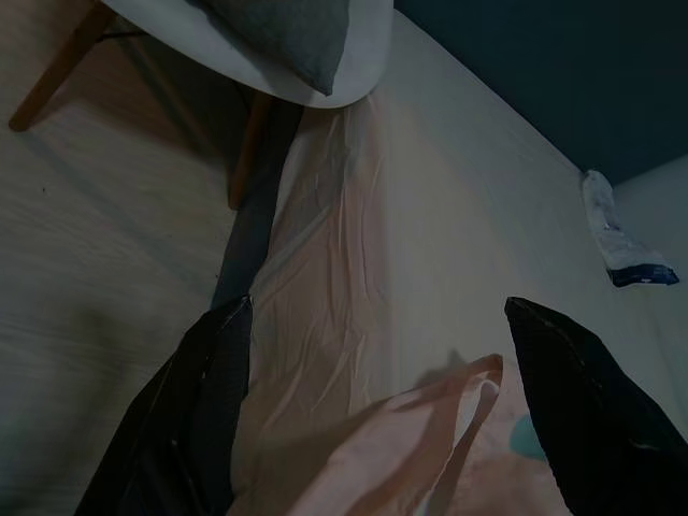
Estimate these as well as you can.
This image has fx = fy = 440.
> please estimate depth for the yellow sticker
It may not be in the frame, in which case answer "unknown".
unknown
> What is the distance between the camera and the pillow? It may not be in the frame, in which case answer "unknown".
18 inches
